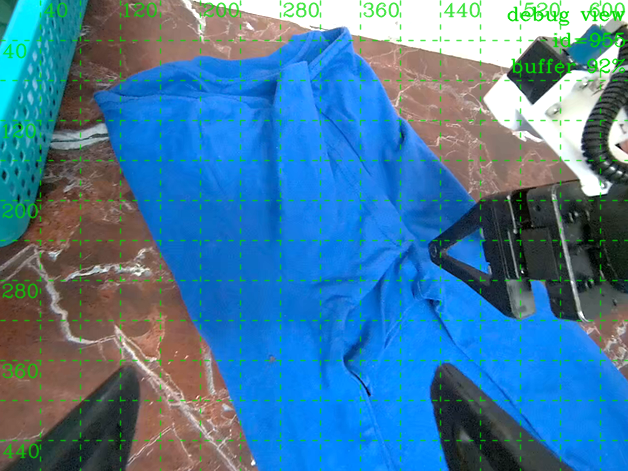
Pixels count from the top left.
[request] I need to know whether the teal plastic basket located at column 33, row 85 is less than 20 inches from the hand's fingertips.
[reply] Yep
